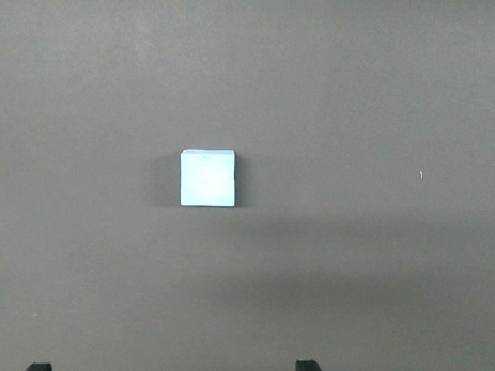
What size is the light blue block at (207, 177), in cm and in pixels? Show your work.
Actual span ~ 6.4 cm
Endpoints: (207, 150), (207, 205)
Span in the image = 205 - 150 = 55 px
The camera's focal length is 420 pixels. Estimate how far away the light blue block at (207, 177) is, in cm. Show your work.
Distance = focal length * actual span / span in the image = 420 * 6.4 / 55 = 48.9 cm
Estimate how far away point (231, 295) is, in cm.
56.2
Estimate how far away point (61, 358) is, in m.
0.605
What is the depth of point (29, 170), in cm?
53.0
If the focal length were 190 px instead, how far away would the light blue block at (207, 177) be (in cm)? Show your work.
Distance = focal length * actual span / span in the image = 190 * 6.4 / 55 = 22.1 cm
